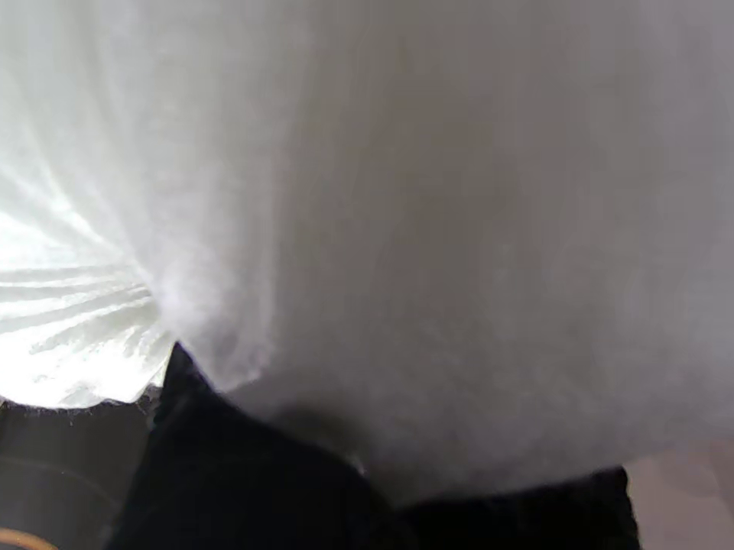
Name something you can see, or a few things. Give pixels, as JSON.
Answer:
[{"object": "glove", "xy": [249, 490]}]

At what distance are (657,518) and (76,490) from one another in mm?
857

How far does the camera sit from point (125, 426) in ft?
2.253

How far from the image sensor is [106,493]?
26.80 inches

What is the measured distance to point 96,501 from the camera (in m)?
0.690

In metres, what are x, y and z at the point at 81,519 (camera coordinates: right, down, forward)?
(-0.481, 0.413, 0.702)

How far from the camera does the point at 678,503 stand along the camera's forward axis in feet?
0.959

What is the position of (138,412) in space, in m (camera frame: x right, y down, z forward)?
(-0.367, 0.221, 0.678)

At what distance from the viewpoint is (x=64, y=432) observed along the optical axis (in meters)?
0.767

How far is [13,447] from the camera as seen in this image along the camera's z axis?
0.816 metres

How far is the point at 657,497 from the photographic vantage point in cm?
29.9

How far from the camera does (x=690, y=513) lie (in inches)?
11.32
